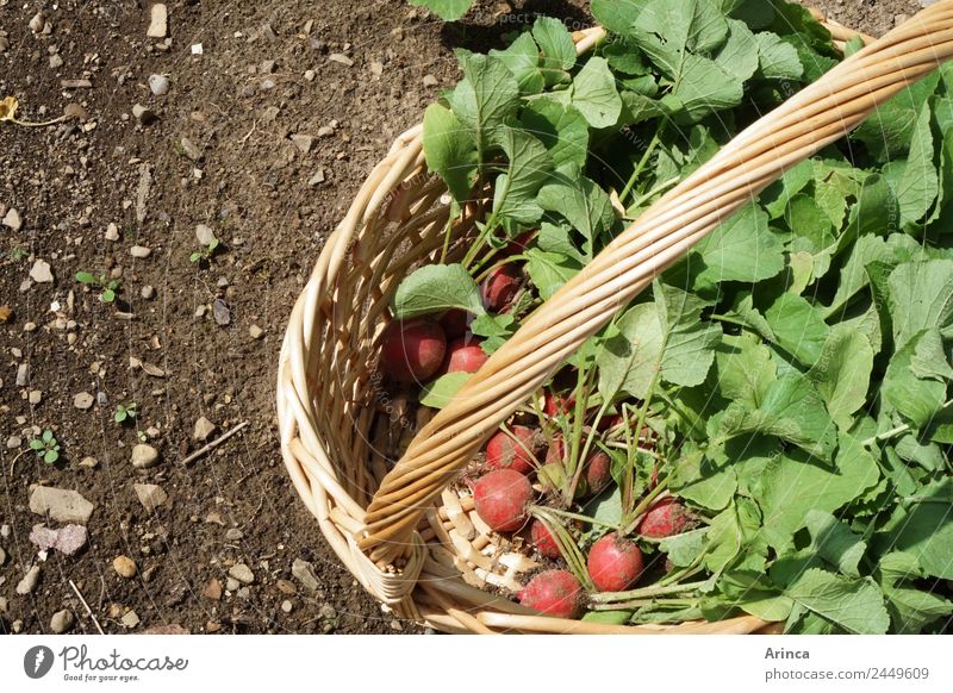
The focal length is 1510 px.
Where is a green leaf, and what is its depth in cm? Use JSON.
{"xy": [659, 344], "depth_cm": 71.7}
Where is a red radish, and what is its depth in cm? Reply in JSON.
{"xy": [412, 350], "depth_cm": 79.2}
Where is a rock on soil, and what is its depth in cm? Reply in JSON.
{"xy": [61, 505], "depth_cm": 85.0}
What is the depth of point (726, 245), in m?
0.73
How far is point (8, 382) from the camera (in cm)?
87.6
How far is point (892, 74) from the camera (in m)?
0.63
